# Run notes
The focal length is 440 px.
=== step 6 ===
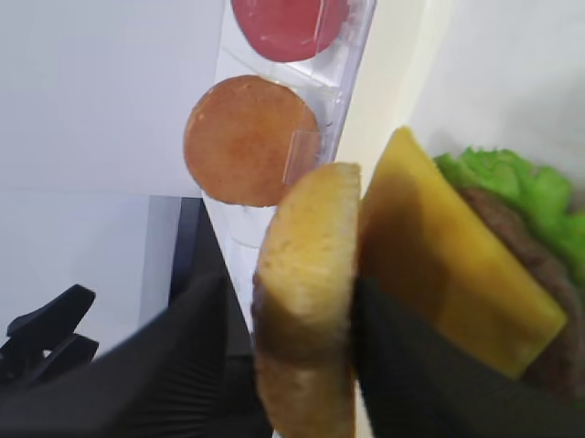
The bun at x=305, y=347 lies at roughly 4.3 inches from the camera.
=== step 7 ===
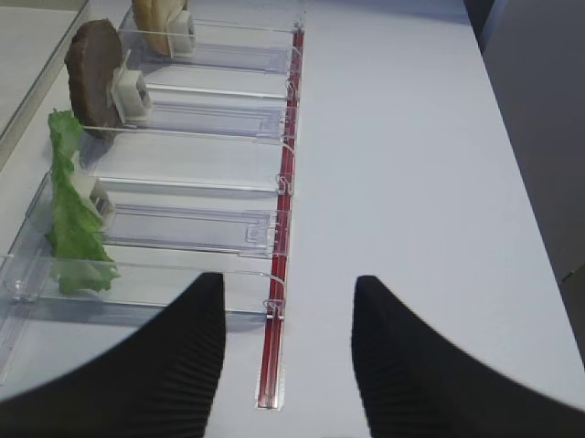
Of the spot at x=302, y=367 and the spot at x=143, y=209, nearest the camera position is the spot at x=302, y=367.
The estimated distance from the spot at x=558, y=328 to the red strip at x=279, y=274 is 7.6 inches.
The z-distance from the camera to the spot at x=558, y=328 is 12.1 inches.
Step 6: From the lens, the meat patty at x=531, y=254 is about 4.6 inches away.
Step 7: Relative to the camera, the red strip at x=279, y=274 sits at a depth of 12.5 inches.
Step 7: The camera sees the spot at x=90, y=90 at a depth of 12.8 inches.
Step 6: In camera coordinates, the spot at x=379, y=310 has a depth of 3.8 inches.
